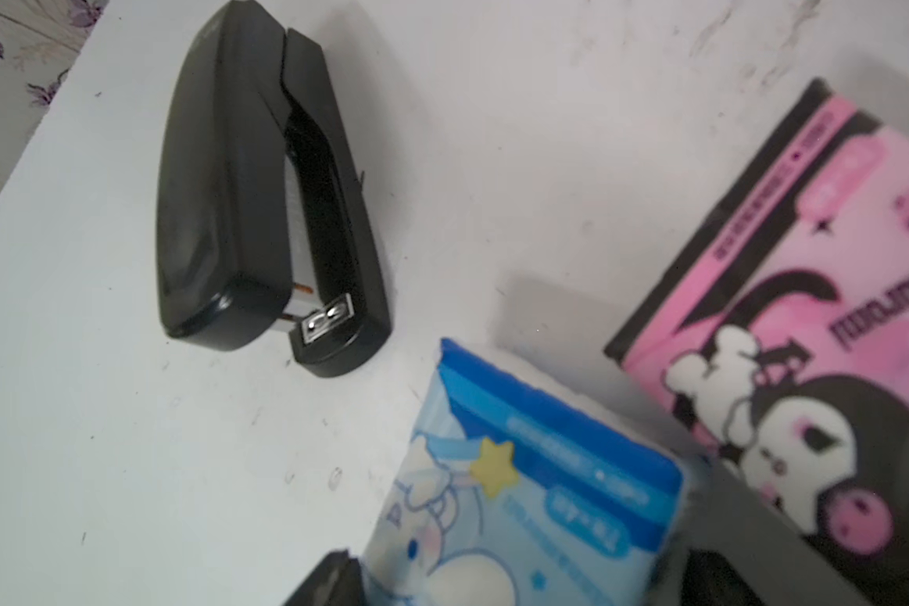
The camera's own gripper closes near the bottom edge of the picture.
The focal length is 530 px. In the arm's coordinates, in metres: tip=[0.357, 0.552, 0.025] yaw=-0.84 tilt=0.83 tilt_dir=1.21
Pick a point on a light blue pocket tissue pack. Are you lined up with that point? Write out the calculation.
Light blue pocket tissue pack: pixel (536, 490)
Spot straight below the gripper: (511, 582)
Error right in the image ≈ 0.011 m
Error up in the image ≈ 0.015 m
Image right, in the arm's axes = (cos(yaw), sin(yaw)) = (cos(-0.84), sin(-0.84)) = (0.667, -0.745)
Image up, in the arm's axes = (-sin(yaw), cos(yaw)) = (0.745, 0.667)
Move = error right * image right + error up * image up = 0.011 * (0.667, -0.745) + 0.015 * (0.745, 0.667) = (0.019, 0.002) m
New position = tip + move = (0.357, 0.552) + (0.019, 0.002) = (0.376, 0.554) m
Length of the move = sqrt(0.019^2 + 0.002^2) = 0.019 m
Lined up (within 0.02 m)? 0.019 < 0.02, so yes
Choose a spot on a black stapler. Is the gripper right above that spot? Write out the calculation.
Black stapler: pixel (261, 189)
Spot straight below the gripper: (511, 582)
Error right in the image ≈ -0.052 m
Error up in the image ≈ 0.072 m
Image right, in the arm's axes = (cos(yaw), sin(yaw)) = (cos(-0.84), sin(-0.84)) = (0.667, -0.745)
Image up, in the arm's axes = (-sin(yaw), cos(yaw)) = (0.745, 0.667)
Move = error right * image right + error up * image up = -0.052 * (0.667, -0.745) + 0.072 * (0.745, 0.667) = (0.019, 0.087) m
New position = tip + move = (0.357, 0.552) + (0.019, 0.087) = (0.376, 0.639) m
Length of the move = sqrt(0.019^2 + 0.087^2) = 0.089 m
Lined up (within 0.02 m)? 0.089 >= 0.02, so no
